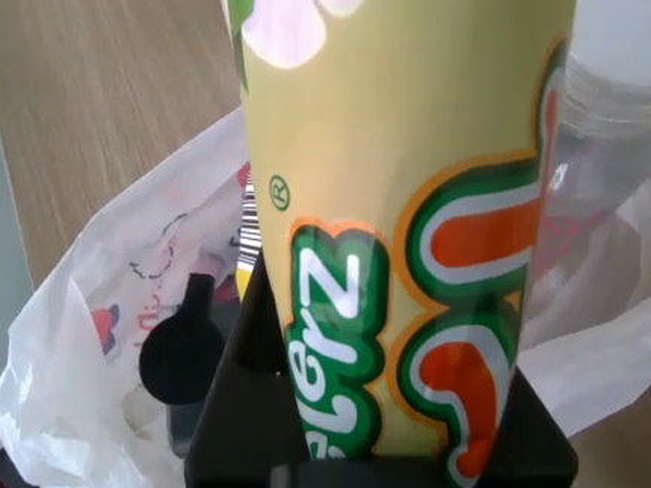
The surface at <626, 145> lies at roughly 156 millimeters from the camera.
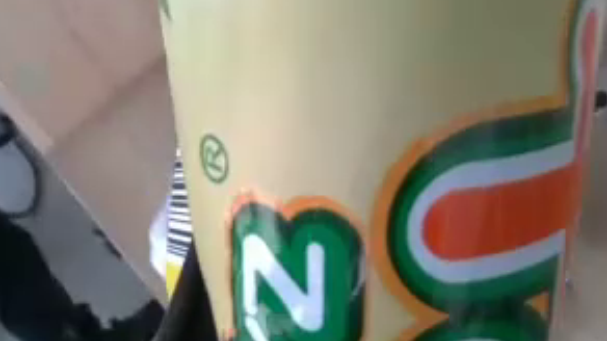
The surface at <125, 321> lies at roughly 1611 millimeters from the camera.
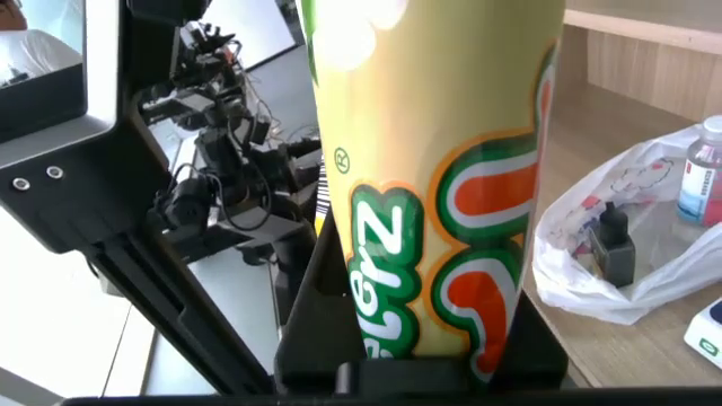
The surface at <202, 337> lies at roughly 355 millimeters from the camera.
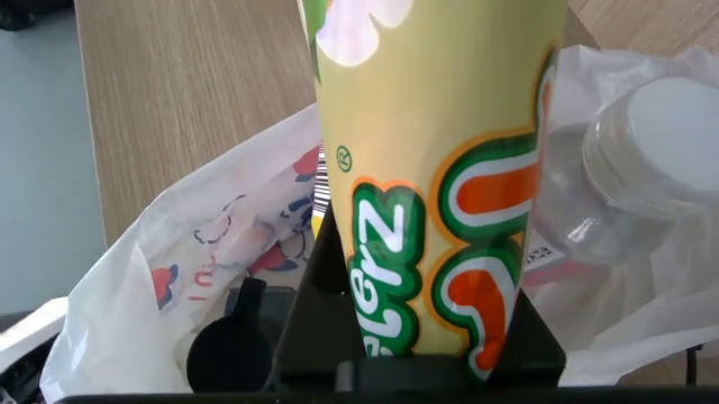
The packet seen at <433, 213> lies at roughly 57 millimeters from the camera.
